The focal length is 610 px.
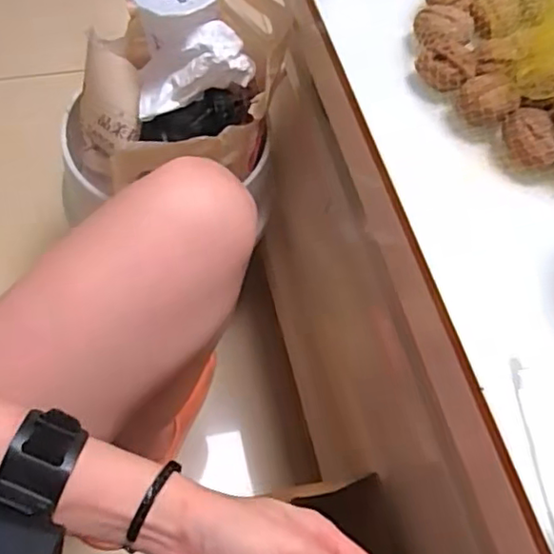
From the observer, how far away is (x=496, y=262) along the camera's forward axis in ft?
1.232

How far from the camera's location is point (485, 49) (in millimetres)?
428

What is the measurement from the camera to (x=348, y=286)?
2.596ft

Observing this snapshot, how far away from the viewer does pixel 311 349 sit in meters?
0.824

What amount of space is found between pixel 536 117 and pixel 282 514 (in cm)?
27.8

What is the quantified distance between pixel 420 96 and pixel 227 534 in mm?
311

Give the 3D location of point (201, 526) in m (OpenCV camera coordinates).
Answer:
(-0.043, 0.130, 0.331)

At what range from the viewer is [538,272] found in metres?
0.370

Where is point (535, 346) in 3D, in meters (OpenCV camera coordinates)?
(0.133, 0.034, 0.346)

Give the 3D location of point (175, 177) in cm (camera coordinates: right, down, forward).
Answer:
(-7.0, -6.8, 39.8)

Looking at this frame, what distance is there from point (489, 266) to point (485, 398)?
0.268 ft

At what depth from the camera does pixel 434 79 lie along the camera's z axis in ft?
1.376

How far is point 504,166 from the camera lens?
405mm

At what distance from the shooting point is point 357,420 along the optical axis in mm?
808

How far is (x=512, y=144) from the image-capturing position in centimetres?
39.2
